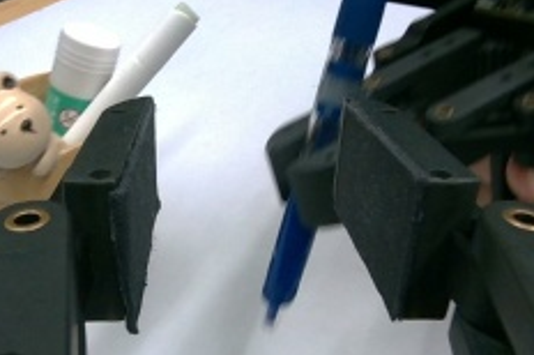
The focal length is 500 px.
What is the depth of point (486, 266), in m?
0.071
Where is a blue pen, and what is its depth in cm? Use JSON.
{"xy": [298, 238], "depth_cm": 15.3}
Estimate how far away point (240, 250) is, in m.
0.254
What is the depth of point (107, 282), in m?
0.086
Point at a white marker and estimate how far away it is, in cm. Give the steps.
Position in the image: (141, 65)
Endpoints: (70, 146), (190, 8)
Apparent size = √((190 − 70)² + (146 − 8)²) = 183 px
Physical size ≈ 7.1 cm
Distance = focal length × physical size / apparent size = 500 × 7.1 / 183 = 19.4 cm
